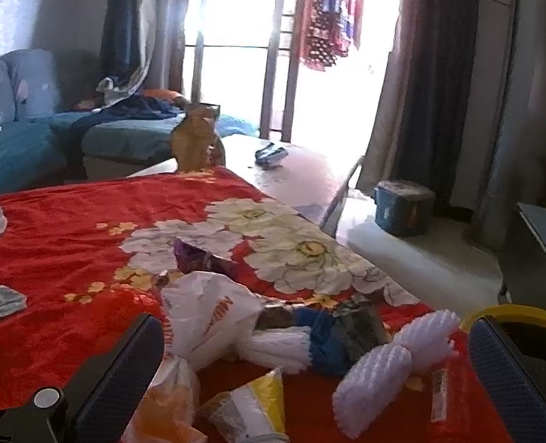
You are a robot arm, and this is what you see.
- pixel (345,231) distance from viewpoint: 2.0m.
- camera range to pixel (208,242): 0.5m.
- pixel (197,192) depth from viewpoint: 0.7m.
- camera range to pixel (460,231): 2.0m.
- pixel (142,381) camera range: 0.1m.
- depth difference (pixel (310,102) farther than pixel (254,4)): 0.4m.
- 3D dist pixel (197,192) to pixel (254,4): 2.4m.
